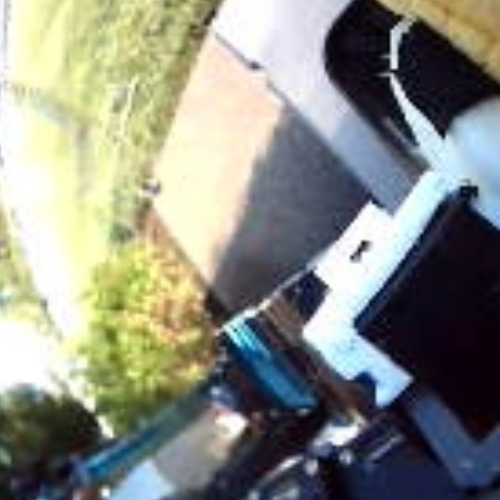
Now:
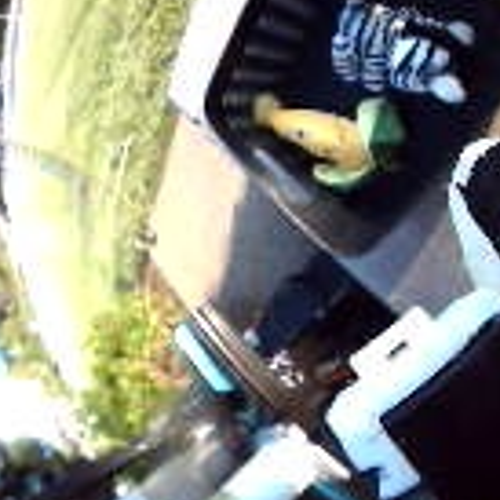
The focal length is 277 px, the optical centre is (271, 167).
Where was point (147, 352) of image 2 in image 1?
[147, 305]
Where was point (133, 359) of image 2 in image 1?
[132, 312]
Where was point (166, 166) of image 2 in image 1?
[175, 110]
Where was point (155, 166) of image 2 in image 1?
[163, 110]
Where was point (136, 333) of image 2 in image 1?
[136, 285]
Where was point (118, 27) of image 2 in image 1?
out of view
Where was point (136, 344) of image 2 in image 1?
[136, 297]
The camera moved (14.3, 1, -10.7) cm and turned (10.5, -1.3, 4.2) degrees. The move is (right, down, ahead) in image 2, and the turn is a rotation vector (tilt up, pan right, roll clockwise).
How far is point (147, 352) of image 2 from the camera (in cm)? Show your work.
Match in image 1: (147, 305)
Lens distortion: too large to triangulate
Estimated depth ~ 166.4 cm
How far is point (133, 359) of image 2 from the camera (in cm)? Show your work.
Match in image 1: (132, 312)
Lens distortion: too large to triangulate
Estimated depth ~ 157.1 cm
